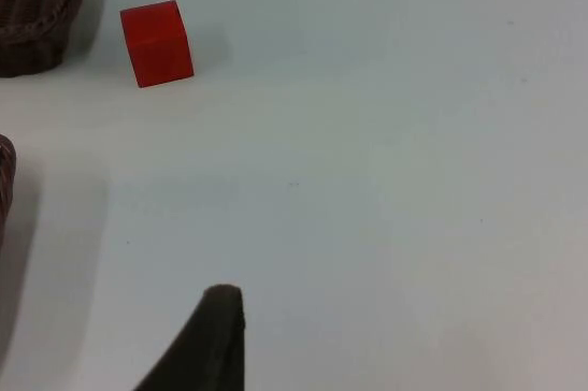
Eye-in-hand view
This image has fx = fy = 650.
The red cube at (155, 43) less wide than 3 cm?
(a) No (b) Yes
a
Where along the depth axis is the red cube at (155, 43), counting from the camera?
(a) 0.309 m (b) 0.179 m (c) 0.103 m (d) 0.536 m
d
